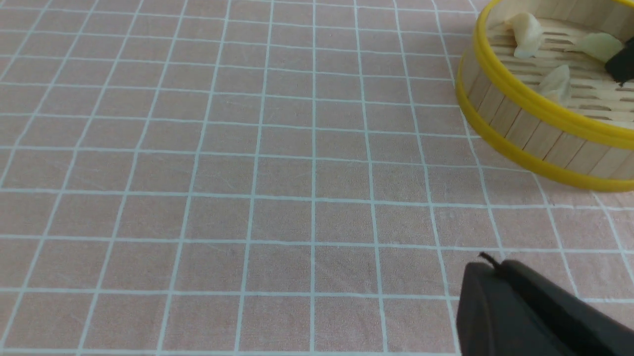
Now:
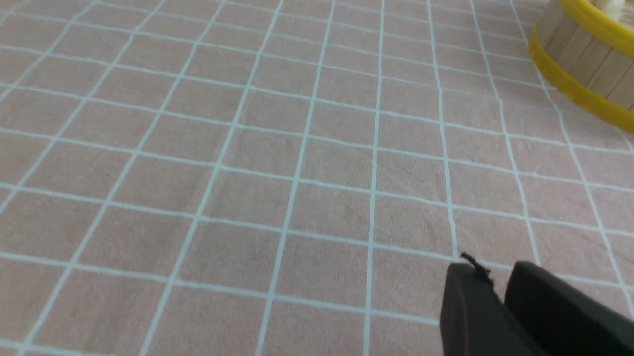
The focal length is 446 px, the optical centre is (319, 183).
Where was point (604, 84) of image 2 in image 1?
[519, 139]
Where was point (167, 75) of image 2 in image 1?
[114, 194]
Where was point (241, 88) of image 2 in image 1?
[184, 196]
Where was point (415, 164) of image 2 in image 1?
[348, 255]
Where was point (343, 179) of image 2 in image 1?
[284, 286]
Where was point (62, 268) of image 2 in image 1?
out of view
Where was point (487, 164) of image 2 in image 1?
[413, 244]
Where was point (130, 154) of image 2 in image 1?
[89, 296]
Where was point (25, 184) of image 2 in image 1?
[3, 347]
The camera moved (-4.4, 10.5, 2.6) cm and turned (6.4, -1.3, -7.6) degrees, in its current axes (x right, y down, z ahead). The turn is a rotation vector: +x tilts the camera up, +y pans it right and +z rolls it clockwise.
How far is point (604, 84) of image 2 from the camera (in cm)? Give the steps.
In image 1: (519, 139)
Lens distortion: small
Corrected for the turn = (519, 139) rotated by (-6.4, 1.3, 7.6) degrees = (532, 216)
Disparity in y = 216 − 84 = 132 px
Pixels from centre = 216 − 183 = 33 px
Depth = (focal length × move down − pixels from centre × move ahead) / disparity = (446 × 10.5 − 33 × 2.6) / 132 = (4683 − 85.8) / 132 = 4597.2 / 132 = 34.8 cm
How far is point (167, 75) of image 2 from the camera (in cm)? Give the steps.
In image 1: (114, 194)
Lens distortion: small
Corrected for the turn = (114, 194) rotated by (-6.4, 1.3, 7.6) degrees = (122, 217)
Disparity in y = 217 − 75 = 142 px
Pixels from centre = 217 − 183 = 34 px
Depth = (focal length × move down − pixels from centre × move ahead) / disparity = (446 × 10.5 − 34 × 2.6) / 142 = (4683 − 88.4) / 142 = 4594.6 / 142 = 32.4 cm
